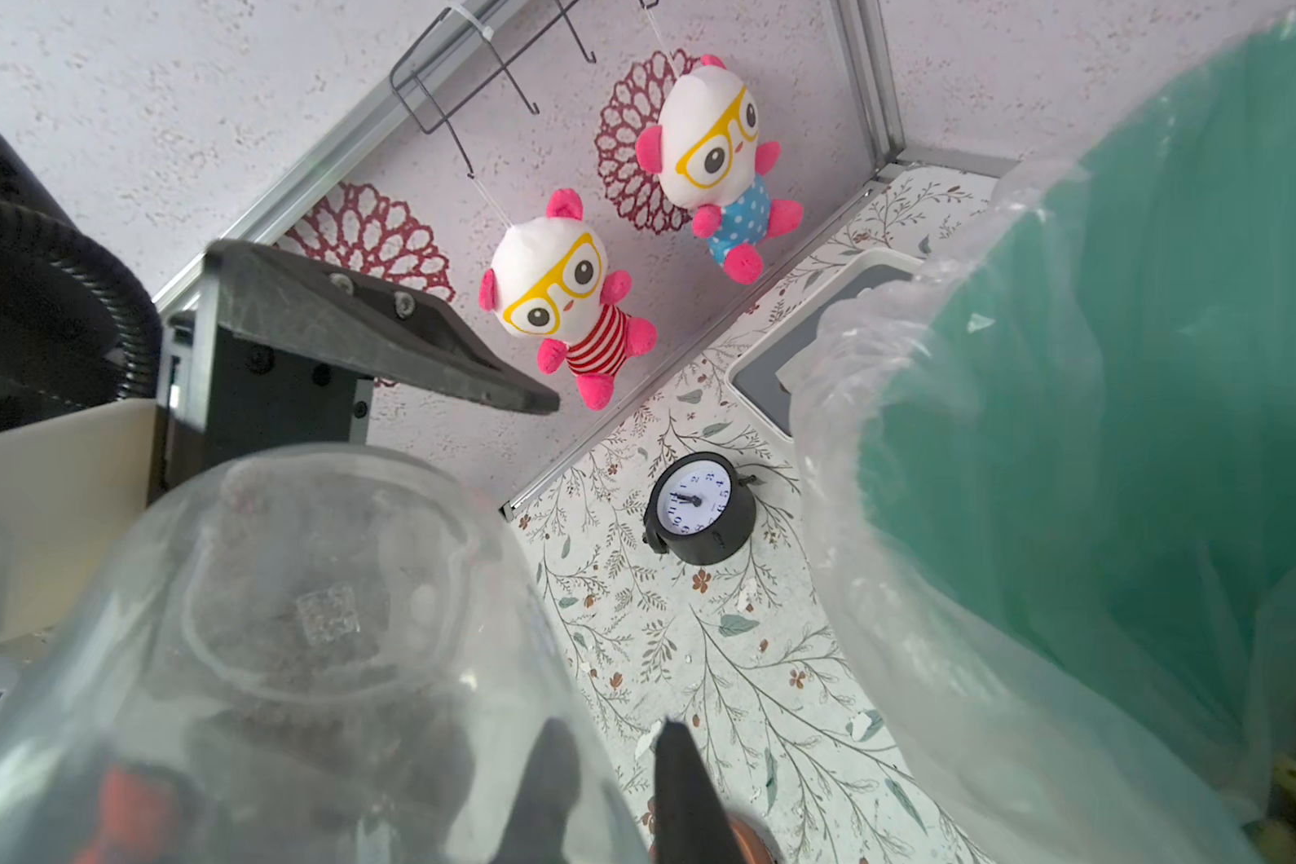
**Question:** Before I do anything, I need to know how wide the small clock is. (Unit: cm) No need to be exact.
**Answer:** 9 cm.

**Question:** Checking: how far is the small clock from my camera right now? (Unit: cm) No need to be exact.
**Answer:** 46 cm.

